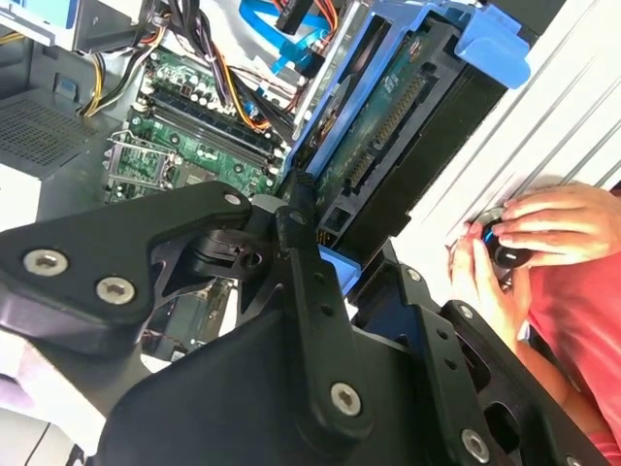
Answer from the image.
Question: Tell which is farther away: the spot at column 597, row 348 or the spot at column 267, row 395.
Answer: the spot at column 597, row 348

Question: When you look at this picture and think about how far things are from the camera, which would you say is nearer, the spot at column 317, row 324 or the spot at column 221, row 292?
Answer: the spot at column 317, row 324

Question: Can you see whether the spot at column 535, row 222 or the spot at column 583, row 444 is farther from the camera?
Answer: the spot at column 535, row 222

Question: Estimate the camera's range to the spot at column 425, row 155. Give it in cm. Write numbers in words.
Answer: eleven centimetres

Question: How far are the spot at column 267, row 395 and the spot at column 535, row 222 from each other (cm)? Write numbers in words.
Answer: forty-five centimetres

